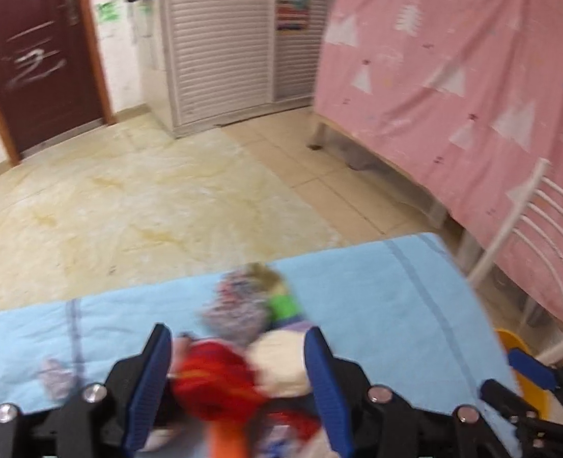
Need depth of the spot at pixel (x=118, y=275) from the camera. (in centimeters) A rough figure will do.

117 cm from the camera.

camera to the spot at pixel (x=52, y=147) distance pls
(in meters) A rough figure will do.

I'd say 1.85 m.

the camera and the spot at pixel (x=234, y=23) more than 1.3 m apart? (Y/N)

Y

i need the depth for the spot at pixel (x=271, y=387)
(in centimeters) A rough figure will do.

Close to 20 cm.

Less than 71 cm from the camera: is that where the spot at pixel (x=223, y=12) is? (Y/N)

N

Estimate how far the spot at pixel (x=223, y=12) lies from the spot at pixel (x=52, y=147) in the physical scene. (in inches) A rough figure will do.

Looks like 62 in.

